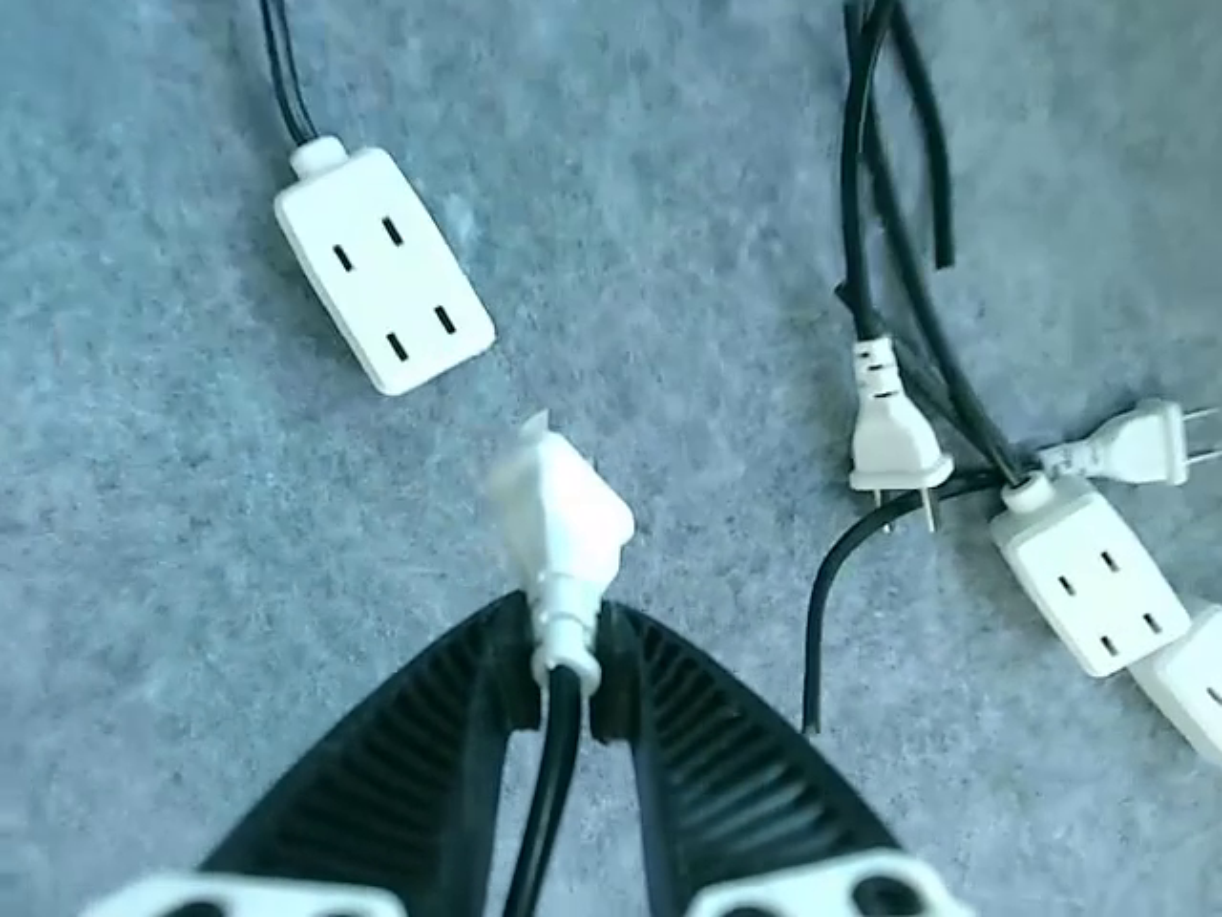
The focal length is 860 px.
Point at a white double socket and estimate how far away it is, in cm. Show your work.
Location: (384, 268)
Opposite edges: (310, 145), (442, 371)
Size in the image = √((442 − 310)² + (371 − 145)²) = 262 px
Real size ≈ 5.5 cm
Distance = focal length × real size / size in the image = 860 × 5.5 / 262 = 18.1 cm
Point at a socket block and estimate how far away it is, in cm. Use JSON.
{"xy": [1093, 575], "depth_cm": 22.3}
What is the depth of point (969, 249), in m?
0.23
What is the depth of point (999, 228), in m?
0.23
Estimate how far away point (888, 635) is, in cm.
23.8
